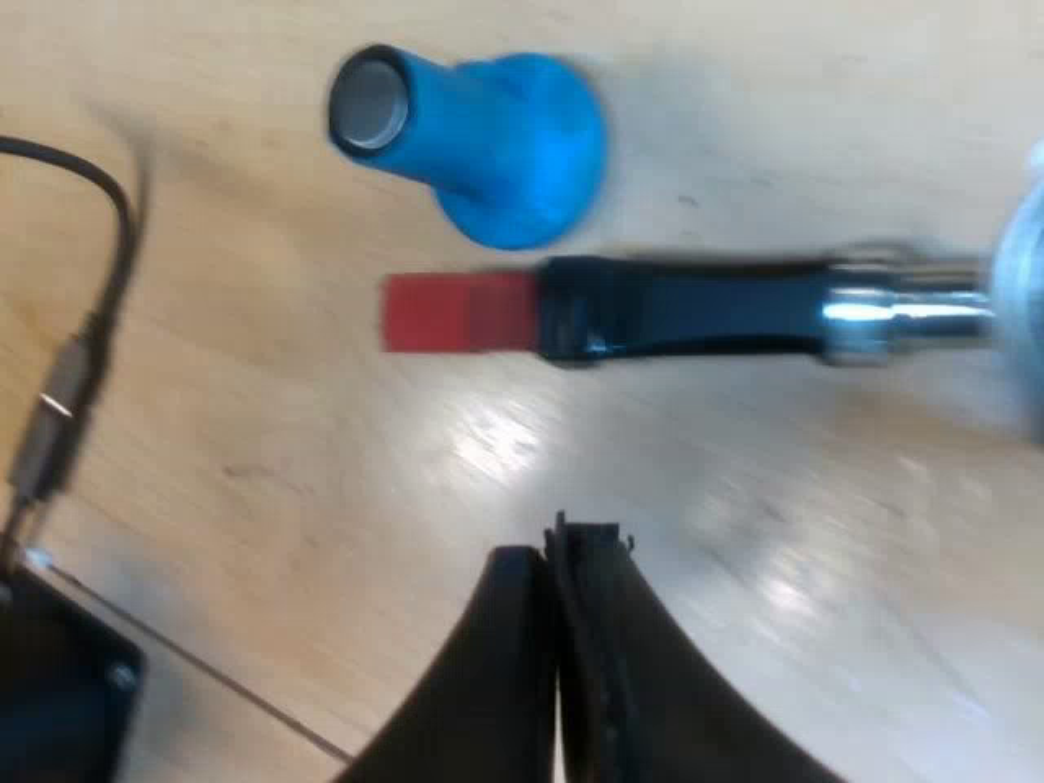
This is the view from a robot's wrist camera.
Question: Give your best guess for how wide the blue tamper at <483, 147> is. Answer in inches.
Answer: 1.7 in

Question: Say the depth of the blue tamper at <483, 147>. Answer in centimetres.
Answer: 24.3 cm

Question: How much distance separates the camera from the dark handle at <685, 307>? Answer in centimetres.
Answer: 23.7 cm

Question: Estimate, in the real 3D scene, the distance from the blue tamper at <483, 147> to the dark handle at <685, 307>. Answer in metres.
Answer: 0.063 m

